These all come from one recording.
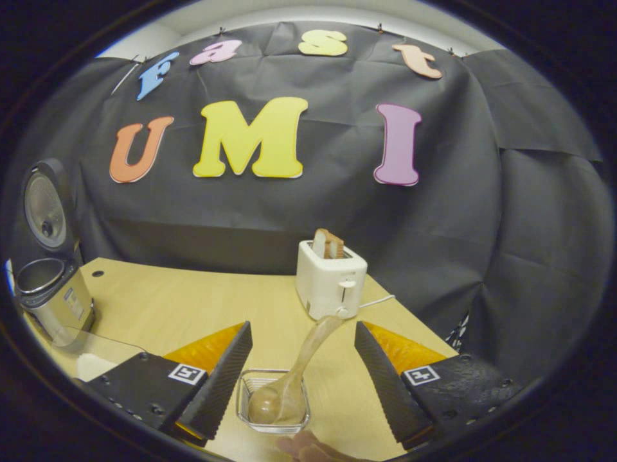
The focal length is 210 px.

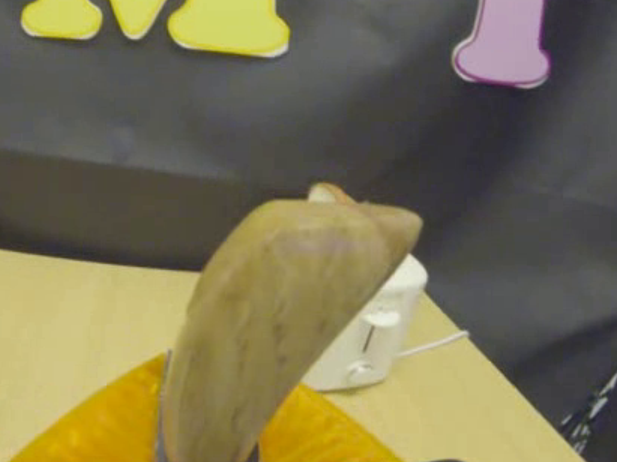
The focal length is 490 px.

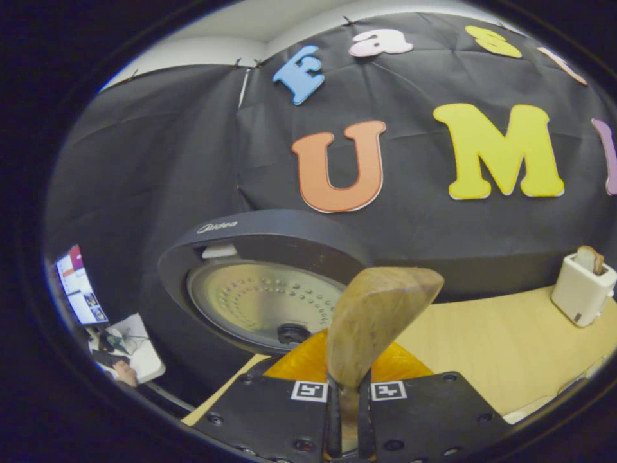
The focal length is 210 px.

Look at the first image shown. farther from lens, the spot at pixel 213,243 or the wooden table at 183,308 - The spot at pixel 213,243.
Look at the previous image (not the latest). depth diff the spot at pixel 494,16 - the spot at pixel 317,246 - 474 millimetres.
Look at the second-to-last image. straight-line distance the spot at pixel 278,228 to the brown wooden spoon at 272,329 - 19 millimetres.
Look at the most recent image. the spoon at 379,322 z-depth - 70 millimetres.
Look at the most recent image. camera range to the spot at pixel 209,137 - 825 millimetres.
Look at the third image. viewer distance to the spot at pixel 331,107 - 660 millimetres.
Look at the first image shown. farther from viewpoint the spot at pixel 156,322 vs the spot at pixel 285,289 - The spot at pixel 285,289.
